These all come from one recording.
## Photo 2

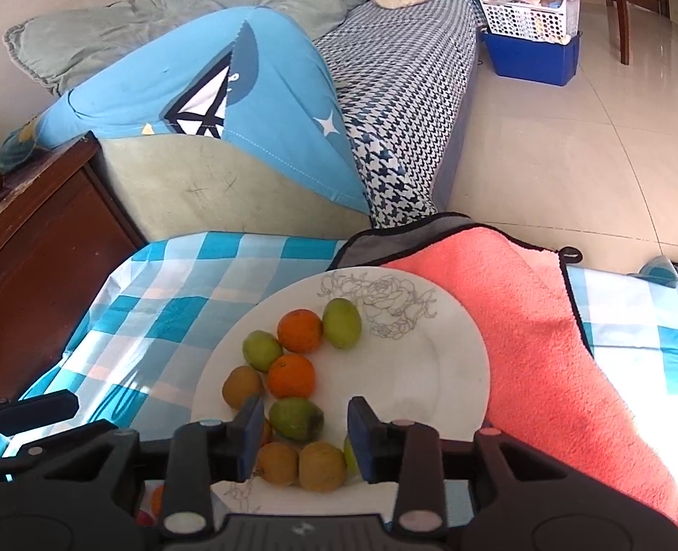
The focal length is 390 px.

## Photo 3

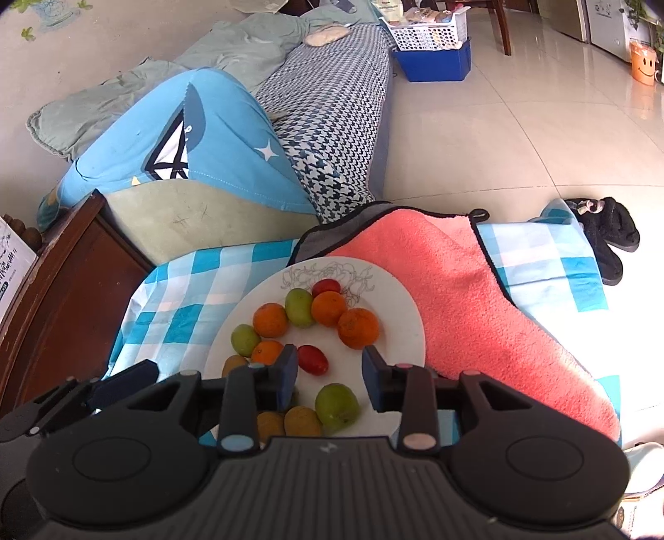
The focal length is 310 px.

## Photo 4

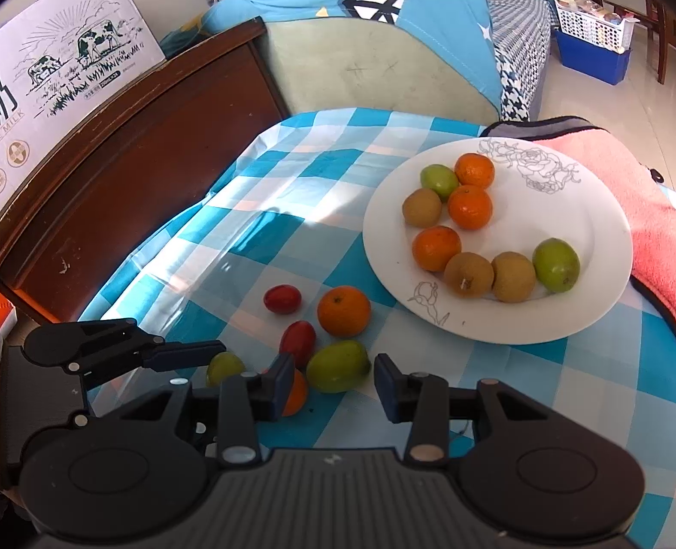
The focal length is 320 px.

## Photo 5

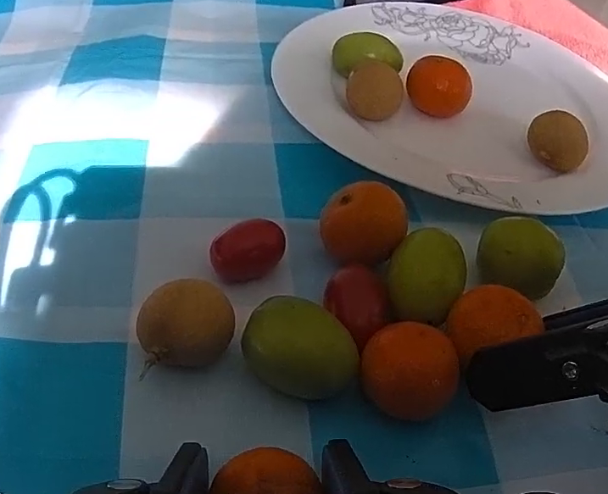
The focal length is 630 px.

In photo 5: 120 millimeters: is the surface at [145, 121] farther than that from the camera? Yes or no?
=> yes
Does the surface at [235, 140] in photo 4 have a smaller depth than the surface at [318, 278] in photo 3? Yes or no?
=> no
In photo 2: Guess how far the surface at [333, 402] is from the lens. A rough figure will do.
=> 252 millimeters
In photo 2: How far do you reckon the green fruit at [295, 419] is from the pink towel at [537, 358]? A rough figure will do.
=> 145 millimeters
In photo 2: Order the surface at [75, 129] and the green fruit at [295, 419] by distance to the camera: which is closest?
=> the green fruit at [295, 419]
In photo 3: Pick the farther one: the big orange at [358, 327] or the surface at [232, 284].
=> the surface at [232, 284]
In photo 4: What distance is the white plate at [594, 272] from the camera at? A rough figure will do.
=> 153 millimeters
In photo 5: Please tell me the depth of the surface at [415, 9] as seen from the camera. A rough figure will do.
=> 384 millimeters
